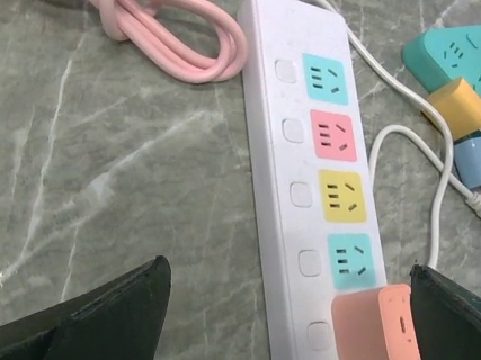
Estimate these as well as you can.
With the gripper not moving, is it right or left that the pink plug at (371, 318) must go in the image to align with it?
Left.
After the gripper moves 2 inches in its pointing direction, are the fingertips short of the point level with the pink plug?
No.
